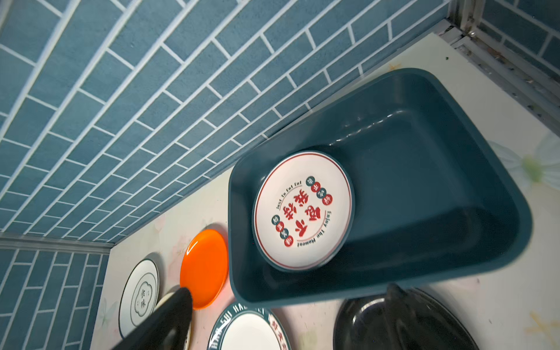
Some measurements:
Input: If the robot grabbed at the view's centre and missed the dark teal plastic bin seen at (444, 222), on which side of the dark teal plastic bin seen at (444, 222) did that attempt land, right or left?
Output: left
Input: Suppose a robot must pull the dark teal plastic bin seen at (444, 222), not push it, so it lines up with the image centre. Which side of the dark teal plastic bin seen at (444, 222) should the gripper hold, left or right?
Output: left
